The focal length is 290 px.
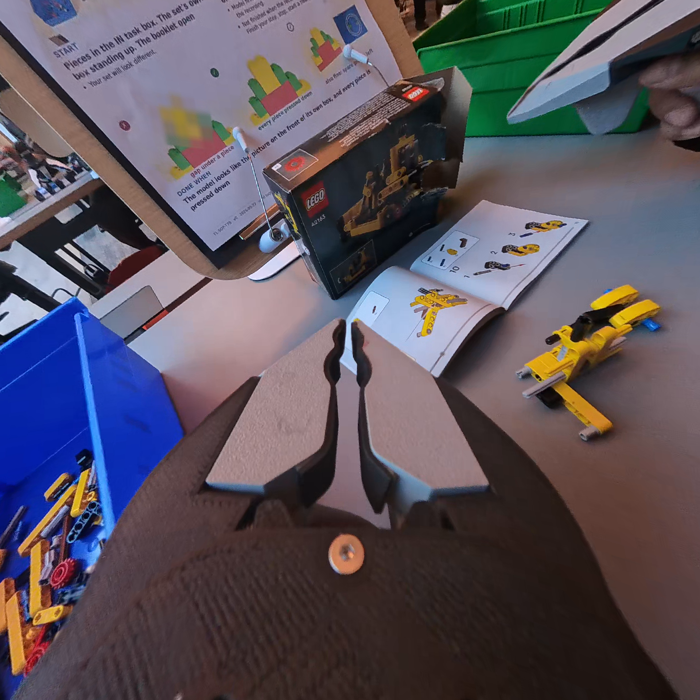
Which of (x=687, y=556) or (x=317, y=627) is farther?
(x=687, y=556)

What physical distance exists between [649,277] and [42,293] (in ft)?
7.24

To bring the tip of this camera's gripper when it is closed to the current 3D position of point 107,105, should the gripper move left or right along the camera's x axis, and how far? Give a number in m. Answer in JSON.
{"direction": "left", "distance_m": 0.179}

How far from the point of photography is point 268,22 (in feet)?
0.84

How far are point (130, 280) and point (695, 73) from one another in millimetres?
653

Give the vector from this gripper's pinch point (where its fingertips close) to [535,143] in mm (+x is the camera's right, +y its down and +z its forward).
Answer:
(221, -231, 197)

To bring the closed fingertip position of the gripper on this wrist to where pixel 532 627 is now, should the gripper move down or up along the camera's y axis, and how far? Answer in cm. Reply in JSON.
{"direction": "down", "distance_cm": 5.5}

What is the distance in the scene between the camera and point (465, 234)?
294 millimetres

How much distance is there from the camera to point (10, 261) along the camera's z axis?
2964 millimetres

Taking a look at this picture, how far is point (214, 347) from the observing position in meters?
0.32

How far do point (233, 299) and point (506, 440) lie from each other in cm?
35.0

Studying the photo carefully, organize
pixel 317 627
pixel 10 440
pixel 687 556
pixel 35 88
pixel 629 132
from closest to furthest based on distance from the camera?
1. pixel 317 627
2. pixel 687 556
3. pixel 35 88
4. pixel 10 440
5. pixel 629 132

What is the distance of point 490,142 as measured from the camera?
381 millimetres

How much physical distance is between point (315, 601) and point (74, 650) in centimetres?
3.5

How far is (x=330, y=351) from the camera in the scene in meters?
0.11

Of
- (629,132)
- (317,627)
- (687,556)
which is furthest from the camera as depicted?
(629,132)

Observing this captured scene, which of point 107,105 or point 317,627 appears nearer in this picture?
point 317,627

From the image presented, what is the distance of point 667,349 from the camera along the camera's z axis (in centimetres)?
18.2

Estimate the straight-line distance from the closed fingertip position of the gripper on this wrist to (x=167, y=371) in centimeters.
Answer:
26.5

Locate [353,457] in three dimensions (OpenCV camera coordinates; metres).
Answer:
(0.002, 0.075, 0.206)

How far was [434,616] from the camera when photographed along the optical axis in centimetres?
4.3

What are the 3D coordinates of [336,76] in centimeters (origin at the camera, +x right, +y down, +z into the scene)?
(-1.3, -27.0, 28.9)

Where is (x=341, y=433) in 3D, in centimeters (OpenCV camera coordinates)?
(-0.6, 6.2, 21.8)

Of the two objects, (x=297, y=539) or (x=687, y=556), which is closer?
(x=297, y=539)

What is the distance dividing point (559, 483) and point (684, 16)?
0.870 feet

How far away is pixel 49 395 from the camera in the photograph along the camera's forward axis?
0.28m

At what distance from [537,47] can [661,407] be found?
1.176ft
